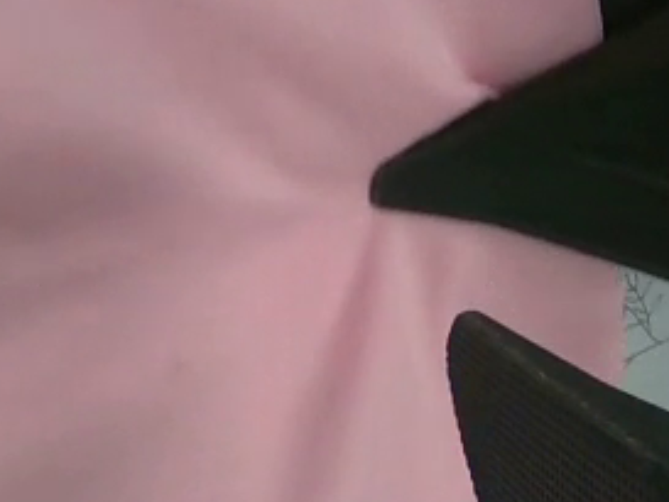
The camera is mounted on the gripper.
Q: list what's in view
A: Pink fabric, two black gripper fingers, and a bit of pale surface with dark branch-like lines at the right edge.
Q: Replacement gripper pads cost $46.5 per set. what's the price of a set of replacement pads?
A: $46.5 per set
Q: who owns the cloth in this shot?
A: Can't tell who owns it from a photo.
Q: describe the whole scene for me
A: Close-up of soft pink fabric filling most of the frame, with creases running out from the tip of the upper black gripper finger. A second black finger with a textured face comes in from the lower right. Past the fabric's edge on the right there's a pale surface with thin dark branching lines.
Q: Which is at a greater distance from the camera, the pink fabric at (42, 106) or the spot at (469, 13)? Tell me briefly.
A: The spot at (469, 13).
